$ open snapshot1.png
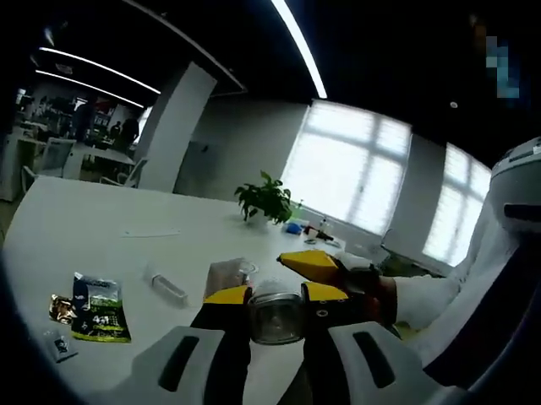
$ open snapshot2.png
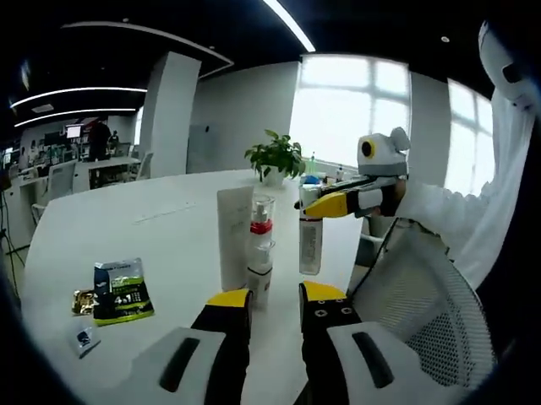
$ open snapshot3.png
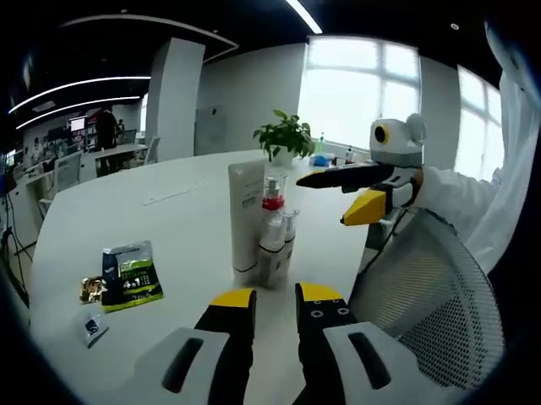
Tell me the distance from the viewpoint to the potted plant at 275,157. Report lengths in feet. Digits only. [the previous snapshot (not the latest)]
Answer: 3.5
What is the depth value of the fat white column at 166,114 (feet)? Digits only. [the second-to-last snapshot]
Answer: 7.6
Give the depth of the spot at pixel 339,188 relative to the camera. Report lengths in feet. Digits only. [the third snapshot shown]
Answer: 2.7
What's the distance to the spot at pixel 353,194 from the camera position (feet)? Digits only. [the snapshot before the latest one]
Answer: 0.6
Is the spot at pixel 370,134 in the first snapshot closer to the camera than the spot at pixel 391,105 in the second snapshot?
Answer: No.
